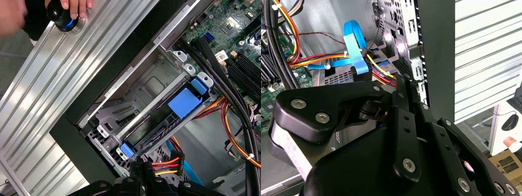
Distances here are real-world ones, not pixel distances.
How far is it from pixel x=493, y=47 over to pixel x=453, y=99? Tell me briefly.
Approximately 31.1 centimetres.
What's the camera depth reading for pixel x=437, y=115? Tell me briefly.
21.4 centimetres, roughly.
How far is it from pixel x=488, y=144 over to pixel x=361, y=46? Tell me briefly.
110.2 centimetres
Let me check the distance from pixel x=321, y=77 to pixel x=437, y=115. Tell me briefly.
Looks like 16.7 centimetres.
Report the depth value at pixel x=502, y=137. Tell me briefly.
Approximately 92.7 centimetres.
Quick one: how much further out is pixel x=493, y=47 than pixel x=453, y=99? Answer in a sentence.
Depth difference is 21.1 centimetres.
